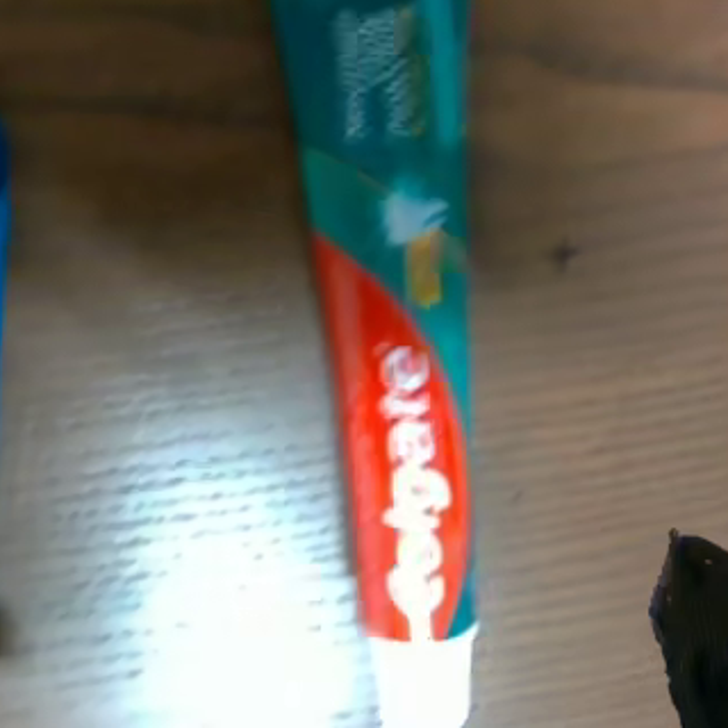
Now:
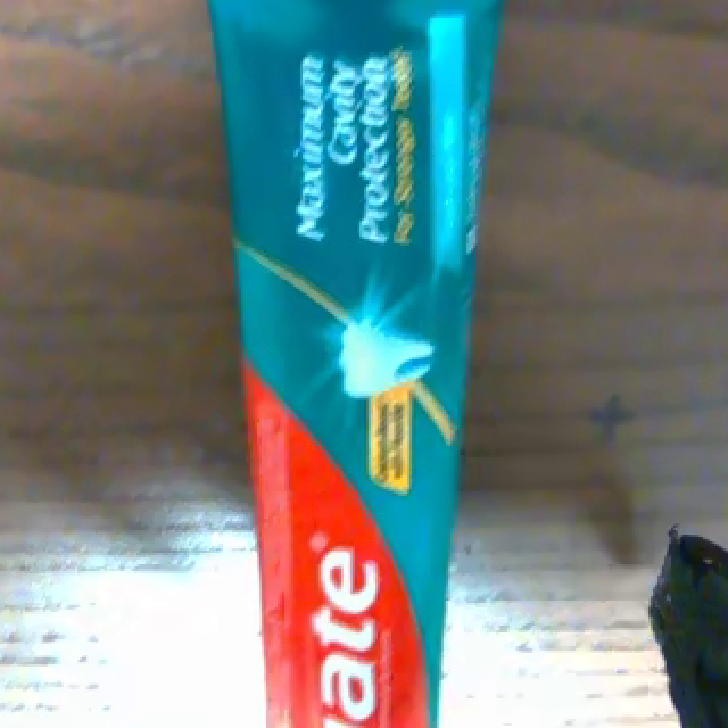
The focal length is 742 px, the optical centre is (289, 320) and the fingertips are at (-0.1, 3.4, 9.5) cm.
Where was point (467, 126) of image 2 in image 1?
[456, 54]
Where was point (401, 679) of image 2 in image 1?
[447, 432]
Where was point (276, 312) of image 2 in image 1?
[337, 193]
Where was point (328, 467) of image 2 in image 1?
[384, 294]
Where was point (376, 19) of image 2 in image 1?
out of view
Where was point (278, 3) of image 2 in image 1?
out of view
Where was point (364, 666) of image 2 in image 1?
[423, 426]
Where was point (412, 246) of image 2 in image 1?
[425, 139]
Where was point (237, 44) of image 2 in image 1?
[291, 7]
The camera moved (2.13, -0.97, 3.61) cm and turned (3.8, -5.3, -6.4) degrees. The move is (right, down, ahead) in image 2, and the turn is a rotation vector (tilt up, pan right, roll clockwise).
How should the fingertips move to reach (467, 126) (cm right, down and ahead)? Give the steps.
Same point in image 1: (456, 54)
Lens distortion: small
Without the rotation = (456, 54) rotated by (-3.8, 5.3, 6.4) degrees = (552, 126)
Shift in x = 552 - 467 = 85 px
Pixels from centre = 552 - 289 = 263 px
Depth = (focal length * move right - pixels from centre * move ahead) / shift = (742 * 2.13 - 263 * 3.61) / 85 = (1580.46 - 949.43) / 85 = 631.03 / 85 = 7.4 cm
Right of the camera = (x - centre x) * depth / focal length = (467 - 289) * 7.4 / 742 = 1.8 cm
Down from the camera = (y - centre y) * depth / focal length = (126 - 320) * 7.4 / 742 = -1.9 cm
From the fingertips = (right, down, depth) - fingertips = (1.8, -1.9, 7.4) - (-0.1, 3.4, 9.5) = (1.9, -5.3, -2.1) cm
Between the fingers? no
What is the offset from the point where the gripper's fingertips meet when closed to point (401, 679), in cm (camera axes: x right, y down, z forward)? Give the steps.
Same point in image 1: (447, 432)
Lens distortion: small
Without the rotation = (447, 432) rotated by (-3.8, 5.3, 6.4) degrees = (506, 508)
Shift in y = 508 - 679 = -171 px
Pixels from centre = 508 - 320 = 188 px
Depth = (focal length * move down - pixels from centre * move ahead) / shift = (742 * (-0.97) - 188 * 3.61) / (-171) = (-719.74 - 678.68) / (-171) = -1398.42 / (-171) = 8.2 cm
Right of the camera = (x - centre x) * depth / focal length = (401 - 289) * 8.2 / 742 = 1.2 cm
Down from the camera = (y - centre y) * depth / focal length = (679 - 320) * 8.2 / 742 = 4.0 cm
From the fingertips = (right, down, depth) - fingertips = (1.2, 4.0, 8.2) - (-0.1, 3.4, 9.5) = (1.3, 0.6, -1.3) cm
Between the fingers? yes
